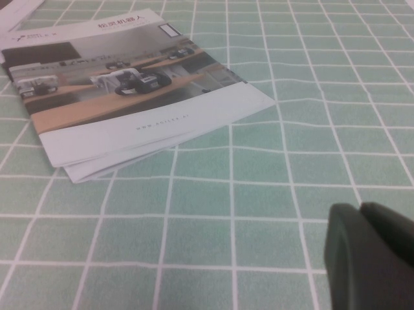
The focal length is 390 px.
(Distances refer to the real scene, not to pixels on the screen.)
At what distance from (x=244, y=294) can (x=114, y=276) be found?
0.080m

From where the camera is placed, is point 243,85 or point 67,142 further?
point 243,85

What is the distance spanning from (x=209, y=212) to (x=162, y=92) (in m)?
0.165

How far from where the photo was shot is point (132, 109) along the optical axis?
37.6 centimetres

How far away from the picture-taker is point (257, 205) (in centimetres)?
28.8

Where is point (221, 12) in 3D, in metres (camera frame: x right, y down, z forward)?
(0.028, -0.212, 0.564)

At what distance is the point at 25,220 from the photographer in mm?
277

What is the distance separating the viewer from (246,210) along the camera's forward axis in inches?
11.20

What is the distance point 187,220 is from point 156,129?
10.8 cm

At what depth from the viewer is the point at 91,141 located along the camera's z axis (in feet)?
1.104

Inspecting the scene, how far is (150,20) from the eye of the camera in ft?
1.759

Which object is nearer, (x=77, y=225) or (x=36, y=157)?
(x=77, y=225)

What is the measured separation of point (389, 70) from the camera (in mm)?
442

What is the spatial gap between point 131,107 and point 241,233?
0.589 feet

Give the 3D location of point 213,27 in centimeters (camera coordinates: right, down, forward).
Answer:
(1.6, -17.9, 53.0)

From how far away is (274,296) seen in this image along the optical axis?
0.759 feet

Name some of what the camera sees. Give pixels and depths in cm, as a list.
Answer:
- brochure (122, 85): 41.1 cm

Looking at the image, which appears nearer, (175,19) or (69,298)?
(69,298)
